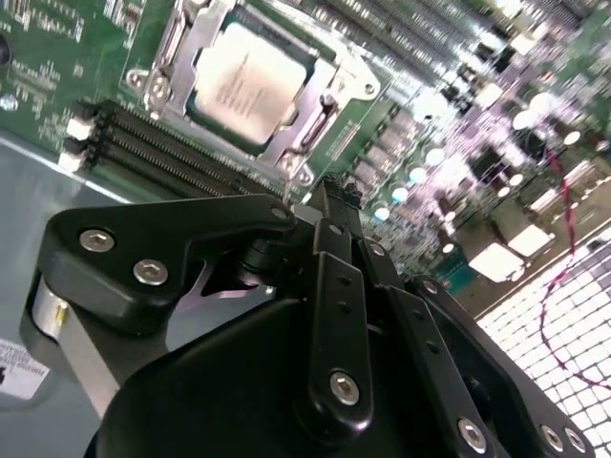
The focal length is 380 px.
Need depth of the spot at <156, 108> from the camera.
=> Approx. 18 cm
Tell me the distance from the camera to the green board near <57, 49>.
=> Approx. 17 cm
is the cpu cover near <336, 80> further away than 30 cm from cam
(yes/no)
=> No
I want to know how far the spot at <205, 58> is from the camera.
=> Approx. 16 cm
